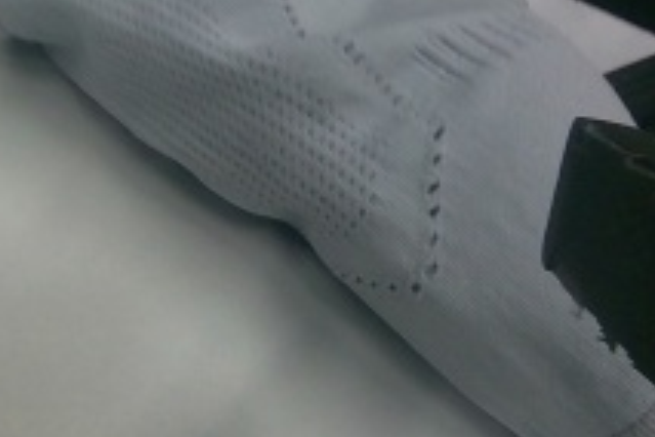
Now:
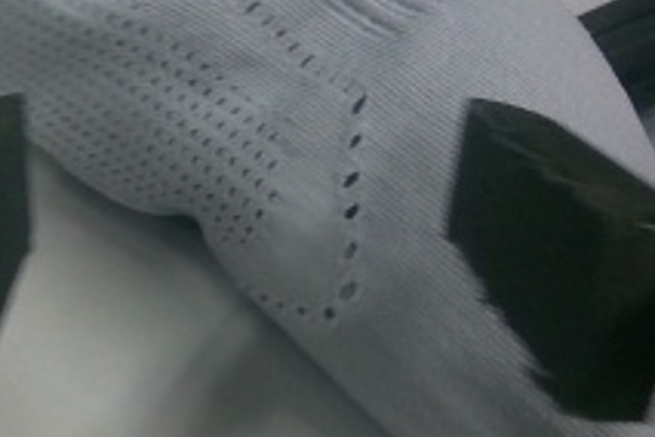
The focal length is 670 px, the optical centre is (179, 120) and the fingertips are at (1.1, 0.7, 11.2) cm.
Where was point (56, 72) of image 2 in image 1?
[200, 103]
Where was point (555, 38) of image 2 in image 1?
[586, 89]
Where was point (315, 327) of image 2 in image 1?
[403, 299]
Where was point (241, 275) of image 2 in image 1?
[341, 262]
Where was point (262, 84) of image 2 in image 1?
[364, 116]
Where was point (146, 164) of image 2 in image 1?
[269, 175]
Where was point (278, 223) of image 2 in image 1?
[377, 219]
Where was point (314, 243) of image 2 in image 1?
[405, 235]
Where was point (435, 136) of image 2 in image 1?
[496, 157]
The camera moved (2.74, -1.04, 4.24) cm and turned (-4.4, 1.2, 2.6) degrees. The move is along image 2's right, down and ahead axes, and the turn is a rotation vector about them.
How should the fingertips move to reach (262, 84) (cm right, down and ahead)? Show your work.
Match in image 1: (364, 116)
Lens distortion: small
With the camera's turn undone = (364, 116) rotated by (4.4, -1.2, -2.6) degrees = (348, 57)
Parallax in x = 348 - 262 = 86 px
Pixels from centre = 348 - 179 = 169 px
Depth = (focal length * move right - pixels from centre * move ahead) / parallax = (670 * 2.74 - 169 * 4.24) / 86 = (1835.8 - 716.56) / 86 = 1119.24 / 86 = 13.0 cm
Right of the camera = (x - centre x) * depth / focal length = (262 - 179) * 13.0 / 670 = 1.6 cm
Down from the camera = (y - centre y) * depth / focal length = (84 - 120) * 13.0 / 670 = -0.7 cm
From the fingertips = (right, down, depth) - fingertips = (1.6, -0.7, 13.0) - (1.1, 0.7, 11.2) = (0.5, -1.4, 1.8) cm
Between the fingers? no
